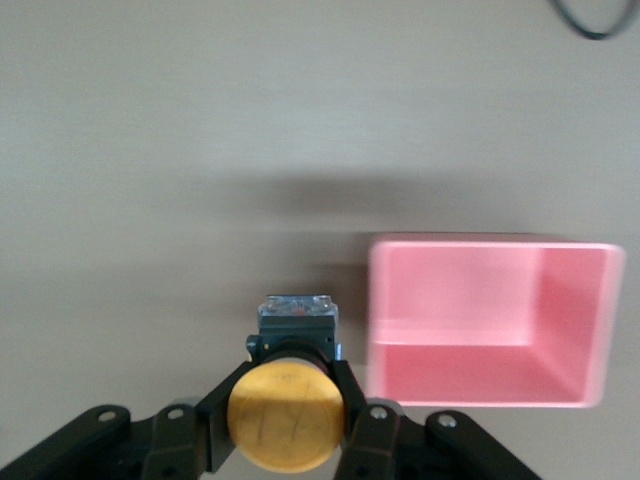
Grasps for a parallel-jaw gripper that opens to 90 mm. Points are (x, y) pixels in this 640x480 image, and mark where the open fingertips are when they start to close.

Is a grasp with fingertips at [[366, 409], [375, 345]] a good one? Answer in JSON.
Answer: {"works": false, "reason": "finger_hits_object"}

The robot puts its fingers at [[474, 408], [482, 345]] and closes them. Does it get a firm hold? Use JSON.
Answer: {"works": true}

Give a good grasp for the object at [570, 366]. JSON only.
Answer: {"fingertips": [[481, 409], [487, 344]]}

